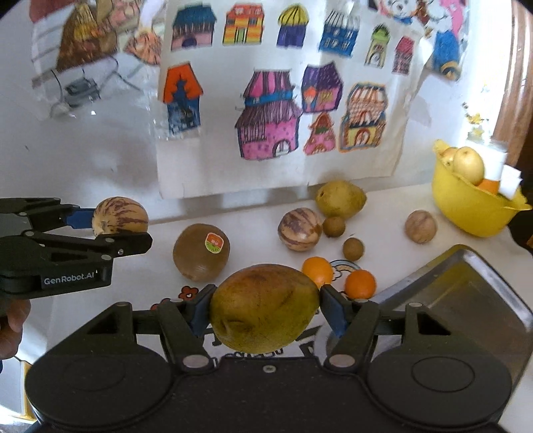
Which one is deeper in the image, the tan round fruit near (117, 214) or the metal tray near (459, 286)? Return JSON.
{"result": "metal tray"}
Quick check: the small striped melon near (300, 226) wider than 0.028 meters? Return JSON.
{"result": true}
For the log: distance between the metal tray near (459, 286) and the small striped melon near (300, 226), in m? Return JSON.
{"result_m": 0.233}
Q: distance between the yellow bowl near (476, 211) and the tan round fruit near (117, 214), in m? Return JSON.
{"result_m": 0.454}
